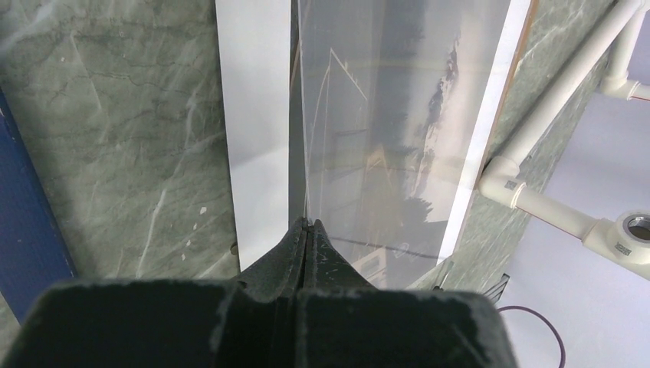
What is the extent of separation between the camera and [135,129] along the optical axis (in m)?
0.14

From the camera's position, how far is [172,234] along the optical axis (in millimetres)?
172

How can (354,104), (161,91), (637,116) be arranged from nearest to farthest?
(161,91) < (354,104) < (637,116)

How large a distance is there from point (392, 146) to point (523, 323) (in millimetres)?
762

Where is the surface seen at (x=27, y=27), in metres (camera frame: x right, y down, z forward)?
(-0.096, -0.051, 0.107)

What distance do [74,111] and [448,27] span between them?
0.773 feet

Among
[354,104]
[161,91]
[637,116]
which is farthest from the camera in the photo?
[637,116]

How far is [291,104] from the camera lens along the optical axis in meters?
0.18

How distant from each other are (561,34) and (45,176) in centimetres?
49.9

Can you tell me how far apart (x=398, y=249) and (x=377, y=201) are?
0.09 meters

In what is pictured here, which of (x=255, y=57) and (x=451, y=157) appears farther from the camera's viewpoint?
(x=451, y=157)

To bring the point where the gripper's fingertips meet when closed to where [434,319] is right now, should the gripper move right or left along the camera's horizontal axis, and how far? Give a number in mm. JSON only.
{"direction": "right", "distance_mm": 17}

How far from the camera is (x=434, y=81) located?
0.26 meters

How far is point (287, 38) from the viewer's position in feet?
0.53

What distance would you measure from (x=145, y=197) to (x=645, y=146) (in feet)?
2.58

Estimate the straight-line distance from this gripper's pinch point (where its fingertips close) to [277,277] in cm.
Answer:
6.8

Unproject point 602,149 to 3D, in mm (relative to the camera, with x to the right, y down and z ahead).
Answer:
(533, -71, 626)

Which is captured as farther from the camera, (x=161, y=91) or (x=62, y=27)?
(x=161, y=91)

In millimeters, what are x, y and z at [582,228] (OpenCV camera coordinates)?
(255, 41, 323)

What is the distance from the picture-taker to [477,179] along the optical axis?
39.5cm

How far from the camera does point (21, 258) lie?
0.12 meters

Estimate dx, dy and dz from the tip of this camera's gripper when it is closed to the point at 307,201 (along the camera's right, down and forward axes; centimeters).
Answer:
(-0.5, -0.7, 7.2)

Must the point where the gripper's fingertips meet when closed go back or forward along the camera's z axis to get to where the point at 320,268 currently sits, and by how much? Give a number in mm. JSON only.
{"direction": "back", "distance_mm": 61}

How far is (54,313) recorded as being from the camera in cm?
3.2

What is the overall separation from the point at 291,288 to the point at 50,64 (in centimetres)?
11.6

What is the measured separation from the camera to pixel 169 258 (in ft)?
0.58

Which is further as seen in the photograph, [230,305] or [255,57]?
[255,57]
